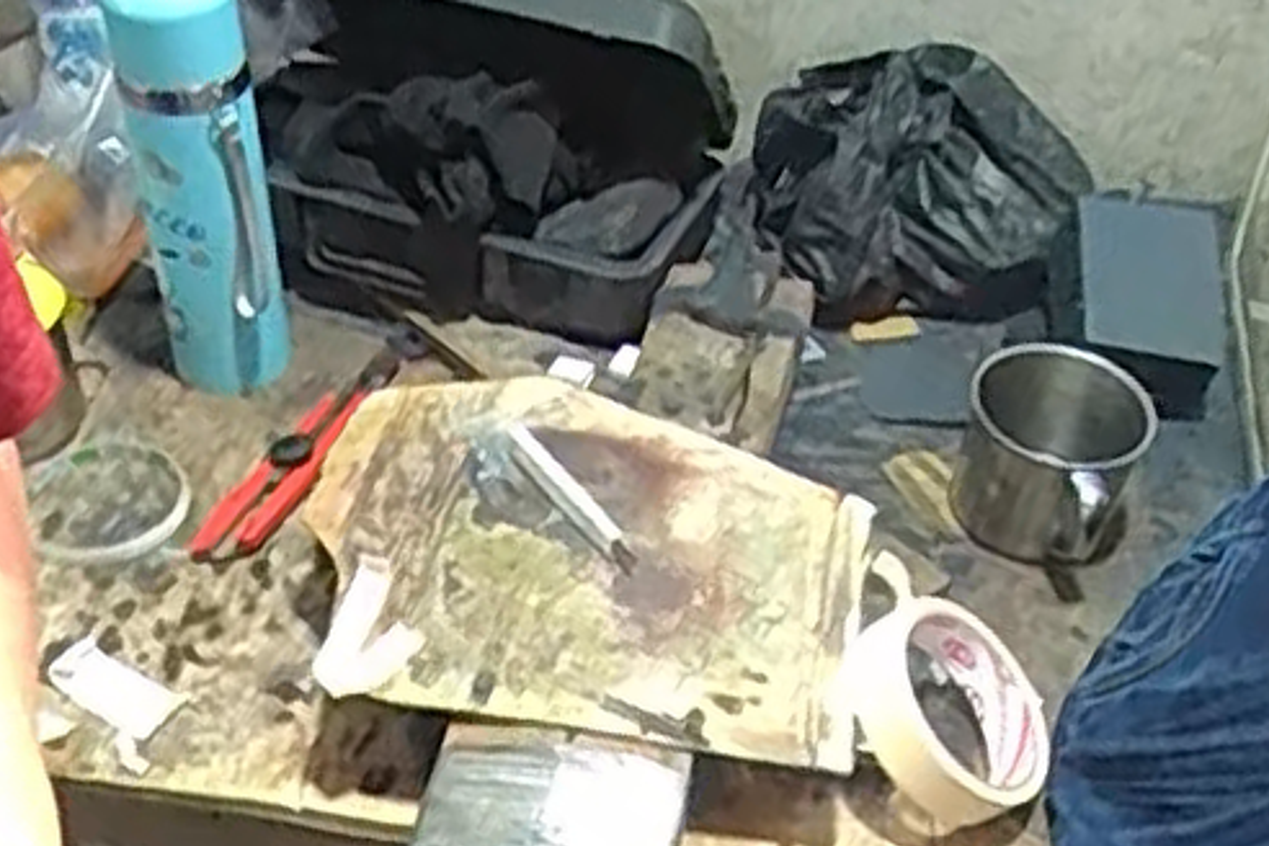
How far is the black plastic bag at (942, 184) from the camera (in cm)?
89.2
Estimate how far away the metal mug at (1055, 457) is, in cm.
74.6
